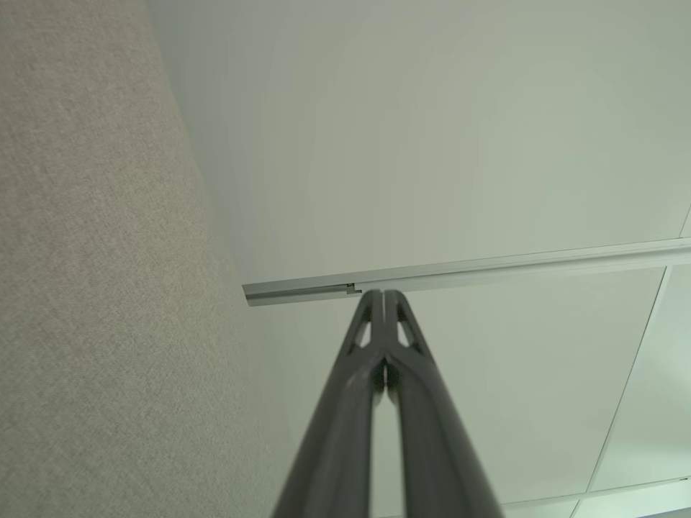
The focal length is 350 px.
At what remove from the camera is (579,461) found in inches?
45.14

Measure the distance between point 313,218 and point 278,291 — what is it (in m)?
0.197

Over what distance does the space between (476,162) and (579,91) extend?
0.227 meters

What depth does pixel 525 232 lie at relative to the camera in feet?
2.440

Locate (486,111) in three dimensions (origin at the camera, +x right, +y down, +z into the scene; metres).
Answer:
(0.260, -0.274, 0.631)

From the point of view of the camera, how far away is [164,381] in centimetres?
26.6

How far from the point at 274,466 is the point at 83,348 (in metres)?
0.352

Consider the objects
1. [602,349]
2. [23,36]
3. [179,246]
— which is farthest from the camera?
[602,349]

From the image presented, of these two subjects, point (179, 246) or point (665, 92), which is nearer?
point (179, 246)

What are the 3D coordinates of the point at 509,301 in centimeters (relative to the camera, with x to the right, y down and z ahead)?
(41.0, 10.6, 83.3)

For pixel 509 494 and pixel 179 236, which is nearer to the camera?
pixel 179 236

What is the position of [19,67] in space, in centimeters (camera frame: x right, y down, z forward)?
(-16.3, -9.5, 18.9)

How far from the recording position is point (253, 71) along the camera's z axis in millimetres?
608

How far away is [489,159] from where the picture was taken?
0.672 meters

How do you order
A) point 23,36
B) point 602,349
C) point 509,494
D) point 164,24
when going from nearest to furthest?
point 23,36
point 164,24
point 602,349
point 509,494

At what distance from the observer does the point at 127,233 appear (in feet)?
0.835

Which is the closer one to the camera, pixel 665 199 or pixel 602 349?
pixel 665 199

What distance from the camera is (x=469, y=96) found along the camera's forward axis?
0.620 meters

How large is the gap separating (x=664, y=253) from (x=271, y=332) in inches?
39.20

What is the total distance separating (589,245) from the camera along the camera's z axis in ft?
2.498

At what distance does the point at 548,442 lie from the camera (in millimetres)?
1090

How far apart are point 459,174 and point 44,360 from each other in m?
0.666

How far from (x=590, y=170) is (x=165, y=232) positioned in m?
0.776
